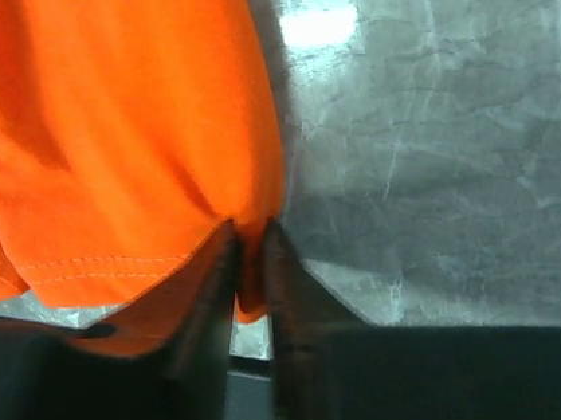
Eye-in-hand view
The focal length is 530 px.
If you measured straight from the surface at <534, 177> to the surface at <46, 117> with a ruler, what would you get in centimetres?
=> approx. 12.4 cm
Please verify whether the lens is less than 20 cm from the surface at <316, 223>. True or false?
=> true
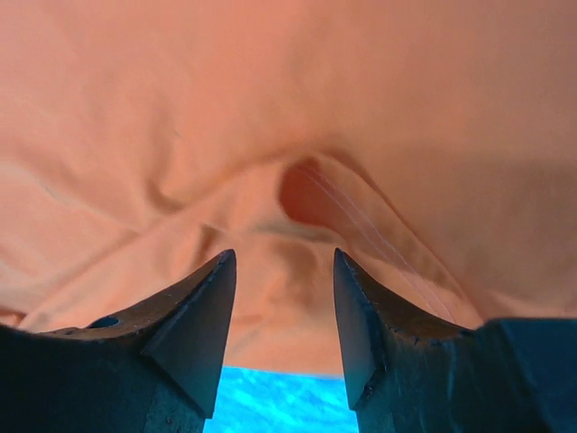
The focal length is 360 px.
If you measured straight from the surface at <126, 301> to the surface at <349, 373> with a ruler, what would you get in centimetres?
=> approx. 20.2 cm
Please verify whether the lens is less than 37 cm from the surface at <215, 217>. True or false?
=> true
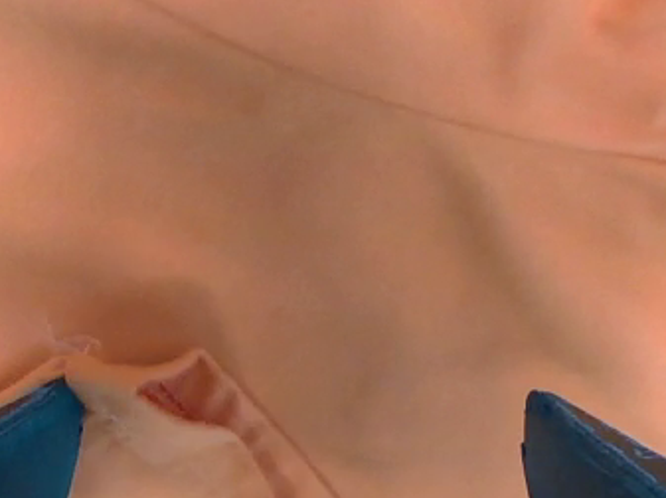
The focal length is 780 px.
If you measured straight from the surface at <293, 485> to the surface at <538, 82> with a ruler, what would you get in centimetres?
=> approx. 11.1 cm
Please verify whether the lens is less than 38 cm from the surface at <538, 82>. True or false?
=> true
